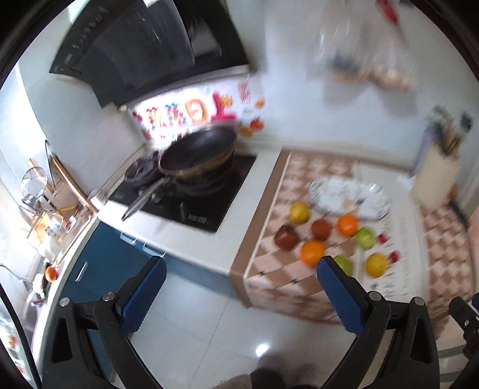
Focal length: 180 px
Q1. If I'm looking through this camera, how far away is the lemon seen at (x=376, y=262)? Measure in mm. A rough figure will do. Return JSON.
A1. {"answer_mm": 321}

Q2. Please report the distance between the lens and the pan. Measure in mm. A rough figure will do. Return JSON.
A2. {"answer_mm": 722}

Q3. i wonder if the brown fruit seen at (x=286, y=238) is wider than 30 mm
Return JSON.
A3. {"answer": true}

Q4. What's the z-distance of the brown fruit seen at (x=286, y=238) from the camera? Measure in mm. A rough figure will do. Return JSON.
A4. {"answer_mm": 419}

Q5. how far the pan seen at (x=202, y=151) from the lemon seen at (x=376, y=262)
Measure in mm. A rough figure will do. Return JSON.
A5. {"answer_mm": 710}

